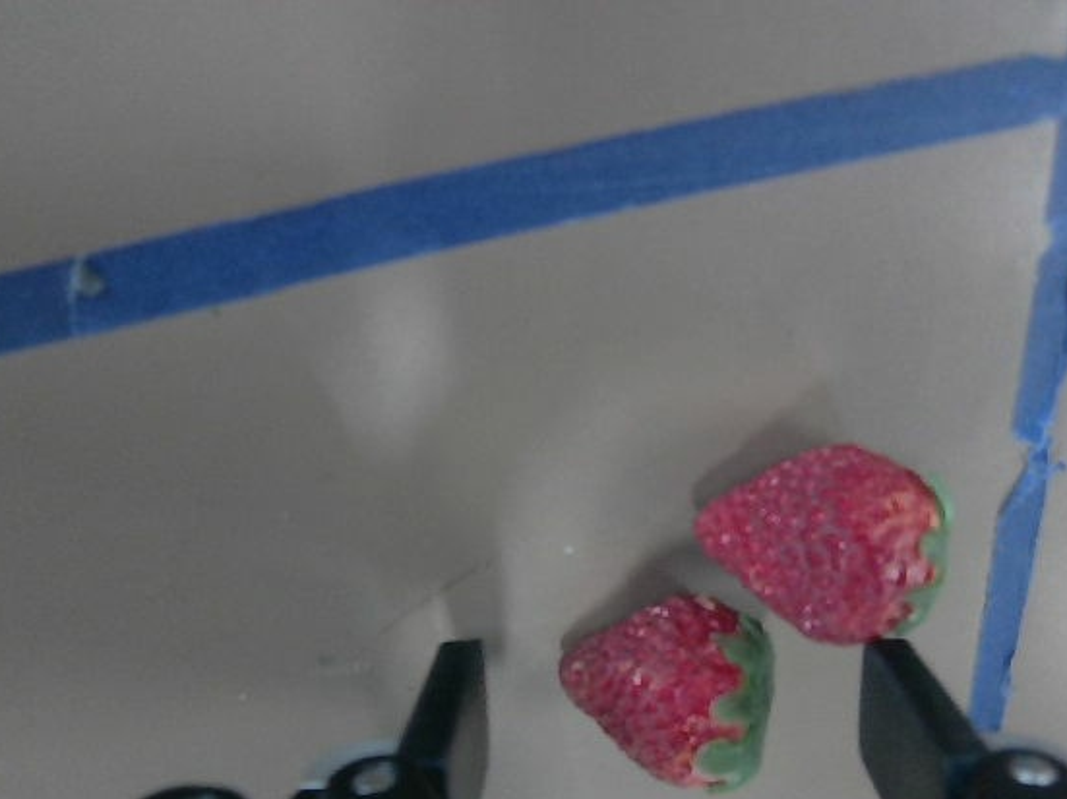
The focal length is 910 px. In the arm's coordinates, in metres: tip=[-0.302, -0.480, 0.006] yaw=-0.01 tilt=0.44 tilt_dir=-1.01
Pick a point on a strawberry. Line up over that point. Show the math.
Strawberry: at (674, 681)
Going straight down, the gripper lands at: (674, 681)
Gap right in the image ≈ -0.004 m
Gap up in the image ≈ 0.012 m
Image right, in the arm's axes = (cos(yaw), sin(yaw)) = (cos(-0.01), sin(-0.01)) = (1.000, -0.010)
Image up, in the arm's axes = (-sin(yaw), cos(yaw)) = (0.010, 1.000)
Move = gap right × image right + gap up × image up = -0.004 × (1.000, -0.010) + 0.012 × (0.010, 1.000) = (-0.004, 0.012) m
New position = tip + move = (-0.302, -0.480) + (-0.004, 0.012) = (-0.306, -0.468) m
Distance to move = √((-0.004)² + 0.012²) = 0.013 m
Already lined up (within 0.02 m)? 0.013 < 0.02, so yes
